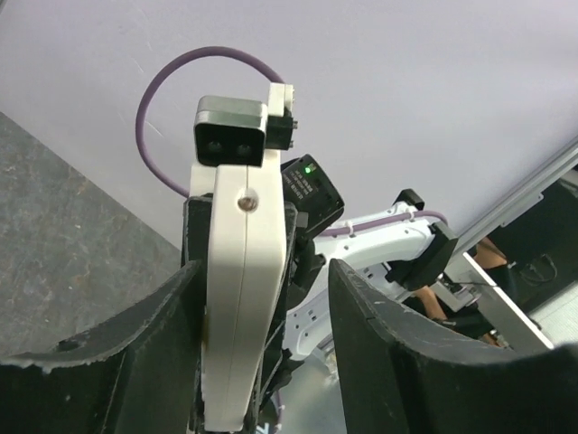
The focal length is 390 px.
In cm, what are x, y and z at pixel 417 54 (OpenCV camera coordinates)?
(24.1, -30.6, 74.5)

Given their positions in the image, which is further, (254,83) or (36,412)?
(254,83)

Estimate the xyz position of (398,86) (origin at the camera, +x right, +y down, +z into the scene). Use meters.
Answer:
(0.212, -0.253, 0.767)

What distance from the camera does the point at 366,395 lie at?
9.0cm

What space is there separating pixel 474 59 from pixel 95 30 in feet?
2.368

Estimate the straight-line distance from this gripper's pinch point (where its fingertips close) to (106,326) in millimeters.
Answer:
73

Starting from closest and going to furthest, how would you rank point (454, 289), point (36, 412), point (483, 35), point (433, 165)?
1. point (36, 412)
2. point (483, 35)
3. point (433, 165)
4. point (454, 289)

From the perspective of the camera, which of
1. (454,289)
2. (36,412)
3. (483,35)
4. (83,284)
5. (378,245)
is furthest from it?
(454,289)

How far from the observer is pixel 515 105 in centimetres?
77.9

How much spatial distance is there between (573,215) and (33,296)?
1061 millimetres

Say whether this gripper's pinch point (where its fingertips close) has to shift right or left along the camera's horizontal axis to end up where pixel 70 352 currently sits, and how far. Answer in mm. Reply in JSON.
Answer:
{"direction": "left", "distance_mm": 29}

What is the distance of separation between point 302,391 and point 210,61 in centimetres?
68.9

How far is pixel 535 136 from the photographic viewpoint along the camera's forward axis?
804mm

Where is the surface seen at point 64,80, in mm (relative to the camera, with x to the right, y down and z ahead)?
(-450, -273, 757)

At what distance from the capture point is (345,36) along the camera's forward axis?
0.733 m

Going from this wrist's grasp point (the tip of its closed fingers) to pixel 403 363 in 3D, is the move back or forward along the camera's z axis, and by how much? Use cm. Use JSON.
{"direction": "back", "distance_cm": 8.3}

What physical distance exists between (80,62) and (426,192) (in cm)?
75.4

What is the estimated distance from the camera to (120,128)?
0.791m

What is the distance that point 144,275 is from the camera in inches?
27.95

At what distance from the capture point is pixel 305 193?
0.326m

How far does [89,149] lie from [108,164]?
0.157 feet

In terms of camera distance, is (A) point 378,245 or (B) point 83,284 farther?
(B) point 83,284

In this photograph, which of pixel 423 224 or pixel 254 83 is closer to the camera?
pixel 423 224

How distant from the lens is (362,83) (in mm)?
765

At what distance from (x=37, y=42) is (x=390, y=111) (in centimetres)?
70.4

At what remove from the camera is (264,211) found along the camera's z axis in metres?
0.119

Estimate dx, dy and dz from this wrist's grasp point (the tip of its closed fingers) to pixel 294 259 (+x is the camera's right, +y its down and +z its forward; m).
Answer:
(0.014, 0.021, 0.225)
